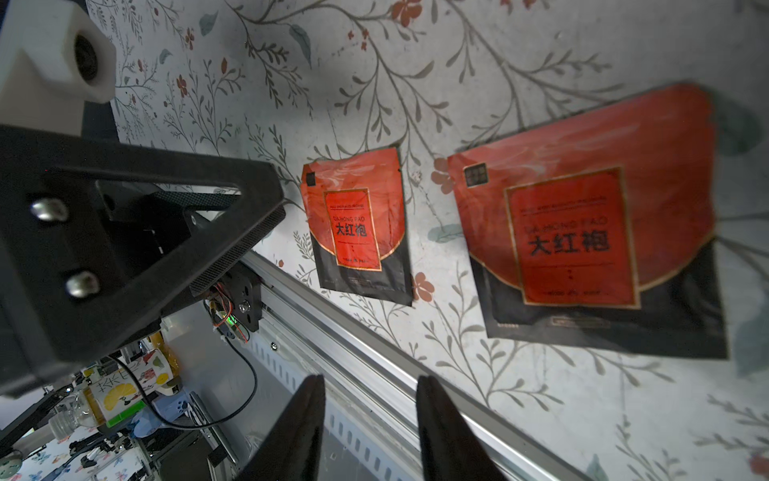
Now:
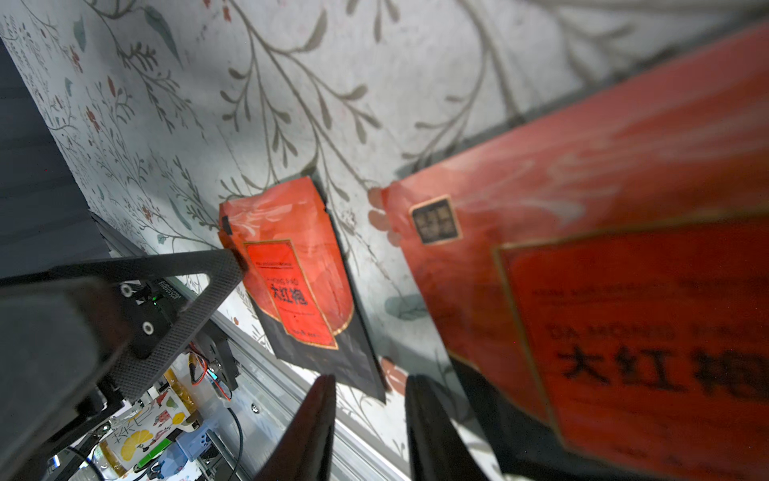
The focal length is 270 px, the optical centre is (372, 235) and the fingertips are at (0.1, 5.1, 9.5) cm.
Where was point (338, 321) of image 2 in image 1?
[387, 248]
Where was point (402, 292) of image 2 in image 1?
[443, 223]
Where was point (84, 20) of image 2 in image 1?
[219, 15]
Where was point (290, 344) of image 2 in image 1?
[337, 272]
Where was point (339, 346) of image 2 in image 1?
[383, 267]
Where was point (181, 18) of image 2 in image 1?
[323, 39]
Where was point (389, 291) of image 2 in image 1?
[434, 223]
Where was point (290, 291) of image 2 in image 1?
[355, 226]
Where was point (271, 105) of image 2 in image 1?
[380, 102]
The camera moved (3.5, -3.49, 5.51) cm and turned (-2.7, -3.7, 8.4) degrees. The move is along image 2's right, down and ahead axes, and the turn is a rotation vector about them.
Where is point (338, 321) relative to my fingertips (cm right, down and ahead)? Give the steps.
In image 1: (387, 248)
Lens distortion: small
Without the rotation = (387, 248) rotated by (2.7, 3.7, -8.4) degrees = (405, 232)
Disparity in y = 232 - 321 = -89 px
Pixels from centre = 232 - 235 = -3 px
Depth = (focal length · move down - pixels from centre · move ahead) / disparity = (270 · (-3.49) - (-3) · 5.51) / (-89) = (-942.3 - (-16.53)) / (-89) = -925.77 / (-89) = 10.4 cm
Right of the camera ≈ -1.3 cm
Down from the camera ≈ 3.1 cm
Offset = (right, down, depth) - fingertips = (-1.3, 3.1, 10.4) - (0.1, 5.1, 9.5) = (-1.4, -2.0, 0.9) cm
Would closing now pinch that exact spot? no
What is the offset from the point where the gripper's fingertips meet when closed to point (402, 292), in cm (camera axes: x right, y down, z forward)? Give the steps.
In image 1: (443, 223)
Lens distortion: small
Without the rotation = (443, 223) rotated by (2.7, 3.7, -8.4) degrees = (459, 198)
Disparity in y = 198 - 292 = -94 px
Pixels from centre = 198 - 235 = -37 px
Depth = (focal length · move down - pixels from centre · move ahead) / disparity = (270 · (-3.49) - (-37) · 5.51) / (-94) = (-942.3 - (-203.87)) / (-94) = -738.43 / (-94) = 7.9 cm
Right of the camera ≈ 0.9 cm
Down from the camera ≈ 1.5 cm
Offset = (right, down, depth) - fingertips = (0.9, 1.5, 7.9) - (0.1, 5.1, 9.5) = (0.8, -3.6, -1.6) cm
Would closing now pinch that exact spot? no
